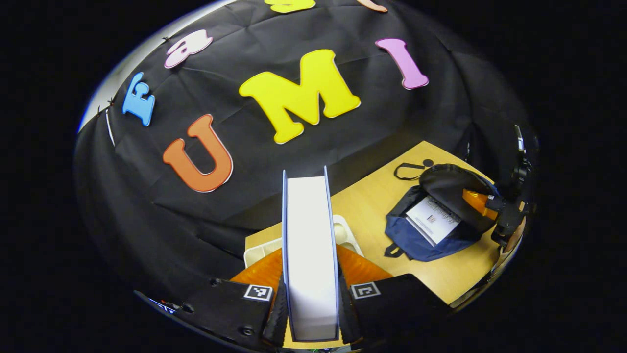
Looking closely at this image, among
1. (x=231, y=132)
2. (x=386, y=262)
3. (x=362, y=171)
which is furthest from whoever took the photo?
(x=362, y=171)

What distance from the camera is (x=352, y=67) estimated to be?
16.66 inches

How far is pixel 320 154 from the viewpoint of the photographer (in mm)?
585

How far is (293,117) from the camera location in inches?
19.20

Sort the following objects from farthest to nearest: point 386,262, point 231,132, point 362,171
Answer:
1. point 362,171
2. point 231,132
3. point 386,262

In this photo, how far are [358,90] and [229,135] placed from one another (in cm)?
50.0

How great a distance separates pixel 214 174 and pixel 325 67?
1.974ft

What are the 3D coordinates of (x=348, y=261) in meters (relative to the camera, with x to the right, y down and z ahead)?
(0.027, 0.070, 0.101)

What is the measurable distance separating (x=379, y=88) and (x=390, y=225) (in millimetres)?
566

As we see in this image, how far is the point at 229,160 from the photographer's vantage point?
0.519 meters

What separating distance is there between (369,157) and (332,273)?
632 millimetres

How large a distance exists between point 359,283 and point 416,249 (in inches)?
16.68

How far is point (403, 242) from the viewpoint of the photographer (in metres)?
0.382

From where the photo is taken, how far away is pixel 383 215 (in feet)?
1.681

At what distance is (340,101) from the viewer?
48.3cm

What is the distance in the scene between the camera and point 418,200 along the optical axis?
0.442 metres

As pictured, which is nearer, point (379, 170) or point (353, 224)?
point (353, 224)

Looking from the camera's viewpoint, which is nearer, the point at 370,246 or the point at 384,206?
the point at 370,246

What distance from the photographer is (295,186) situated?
148 millimetres

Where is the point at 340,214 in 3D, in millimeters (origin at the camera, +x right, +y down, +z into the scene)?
(115, 162, 606)

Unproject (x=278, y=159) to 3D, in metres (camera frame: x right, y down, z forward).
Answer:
(-0.123, -0.082, 0.562)

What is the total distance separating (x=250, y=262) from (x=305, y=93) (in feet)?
2.149

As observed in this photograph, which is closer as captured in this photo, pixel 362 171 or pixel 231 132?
pixel 231 132
